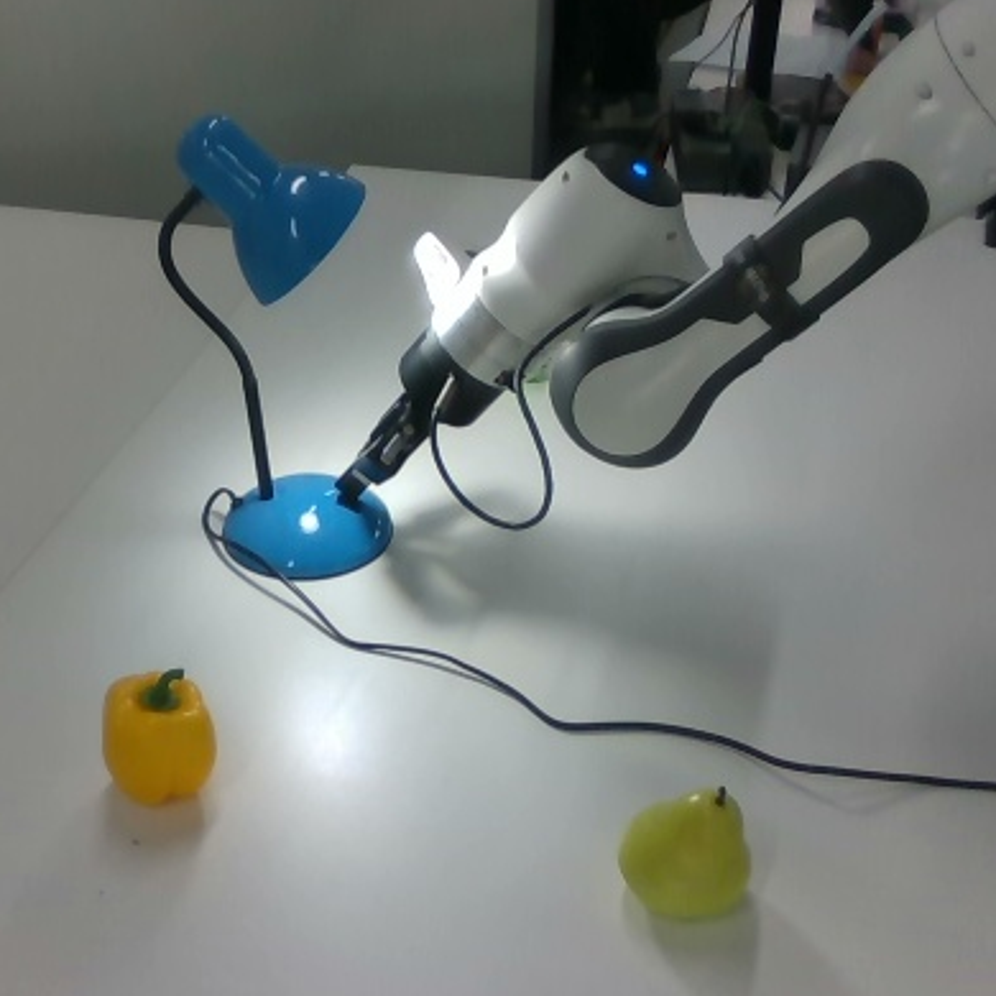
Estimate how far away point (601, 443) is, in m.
1.003
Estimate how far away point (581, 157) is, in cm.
102.6
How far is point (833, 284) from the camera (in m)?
0.923
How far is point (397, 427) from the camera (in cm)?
115.7
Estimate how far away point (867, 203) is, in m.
0.897
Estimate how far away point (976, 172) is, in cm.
90.1
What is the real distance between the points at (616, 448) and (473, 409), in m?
0.168
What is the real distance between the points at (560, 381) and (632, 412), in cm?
5.6
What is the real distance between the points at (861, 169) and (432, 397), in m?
0.349
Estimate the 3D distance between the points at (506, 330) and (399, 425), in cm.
12.1
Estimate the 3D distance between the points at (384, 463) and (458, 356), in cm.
10.3
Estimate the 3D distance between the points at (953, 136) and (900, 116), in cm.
3.2
